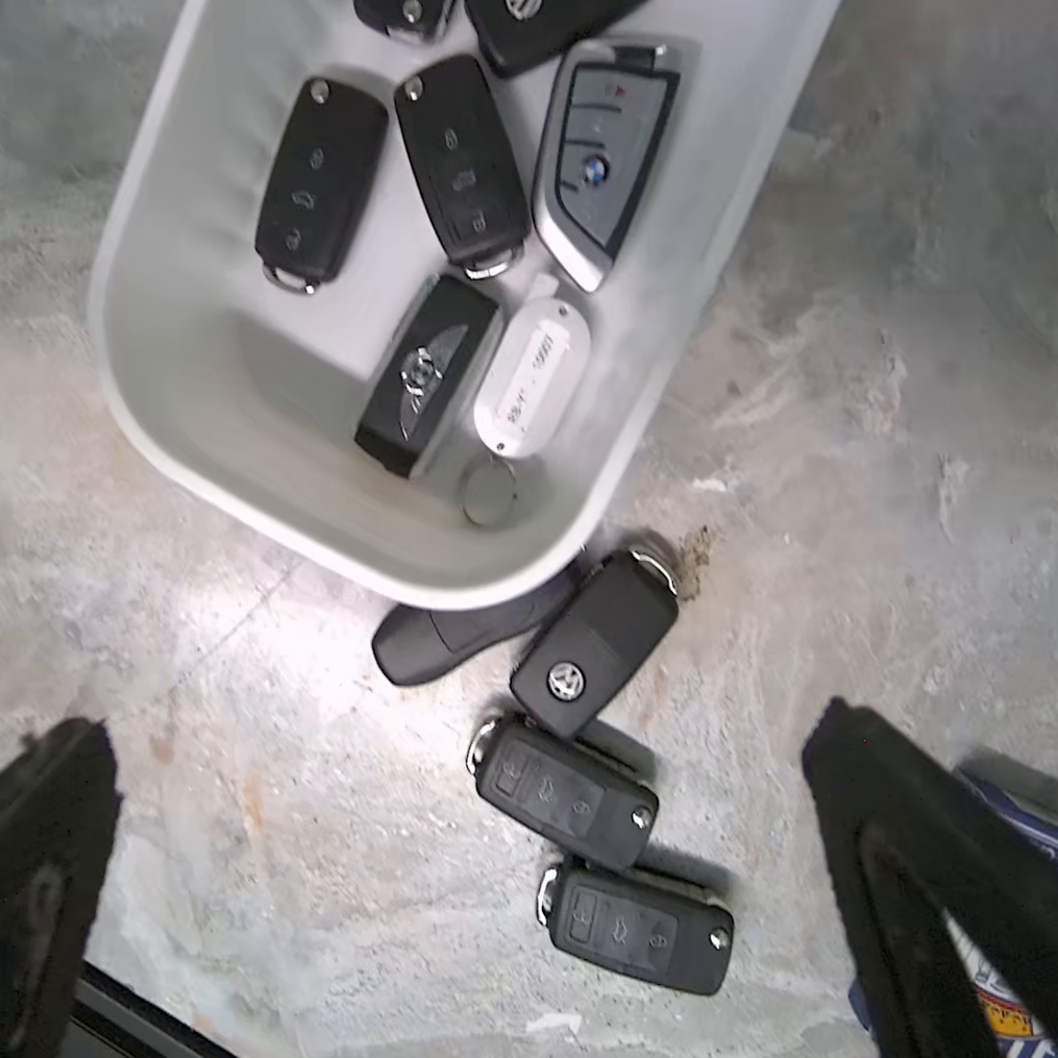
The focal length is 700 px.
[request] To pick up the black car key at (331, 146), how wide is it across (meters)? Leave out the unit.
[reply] 0.04
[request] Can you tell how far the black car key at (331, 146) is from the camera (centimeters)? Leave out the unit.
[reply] 26
